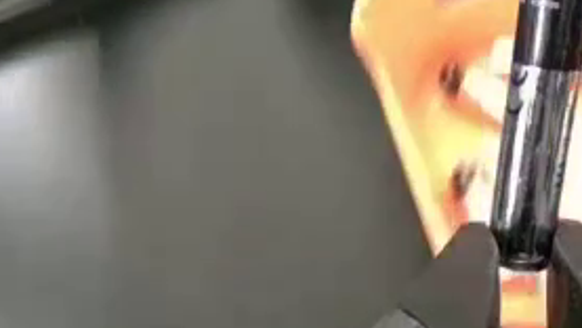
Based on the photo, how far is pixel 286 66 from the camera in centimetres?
36.5

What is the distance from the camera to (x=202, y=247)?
31.6 centimetres

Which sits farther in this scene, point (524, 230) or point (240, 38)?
point (240, 38)

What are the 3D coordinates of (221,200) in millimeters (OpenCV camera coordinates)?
(-30, 17, 328)

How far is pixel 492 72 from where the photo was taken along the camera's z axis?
0.279 m

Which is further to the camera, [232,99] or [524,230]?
[232,99]

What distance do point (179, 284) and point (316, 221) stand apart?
64 mm

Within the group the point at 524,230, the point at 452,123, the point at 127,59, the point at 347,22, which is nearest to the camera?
the point at 524,230

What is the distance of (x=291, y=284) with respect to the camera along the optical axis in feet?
0.929

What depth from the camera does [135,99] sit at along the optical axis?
403 millimetres

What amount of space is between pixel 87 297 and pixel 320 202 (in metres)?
0.112

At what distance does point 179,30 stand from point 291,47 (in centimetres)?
8.5

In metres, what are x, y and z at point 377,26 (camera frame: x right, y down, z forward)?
(0.034, -0.054, 0.263)

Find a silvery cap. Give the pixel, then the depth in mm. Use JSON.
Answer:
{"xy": [541, 120], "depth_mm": 98}

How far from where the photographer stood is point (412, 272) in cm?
26.1

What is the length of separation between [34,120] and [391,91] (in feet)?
0.834

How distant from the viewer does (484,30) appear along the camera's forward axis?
0.282 meters

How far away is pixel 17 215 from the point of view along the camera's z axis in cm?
38.5
